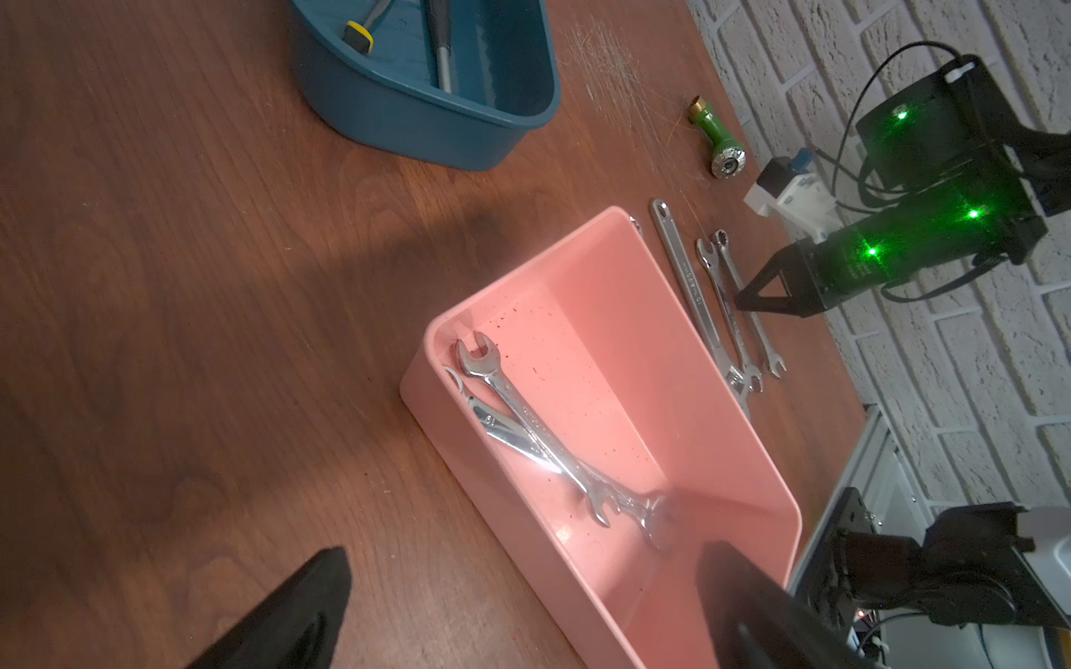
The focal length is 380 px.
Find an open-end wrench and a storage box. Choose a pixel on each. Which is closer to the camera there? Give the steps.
Open-end wrench: at (481, 368), depth ≈ 23.4 cm
Storage box: at (585, 321), depth ≈ 28.3 cm
Compare the depths: 23.4 < 28.3
Closer: open-end wrench
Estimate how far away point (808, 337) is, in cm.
53.4
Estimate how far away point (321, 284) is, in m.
0.205
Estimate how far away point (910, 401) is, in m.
0.595
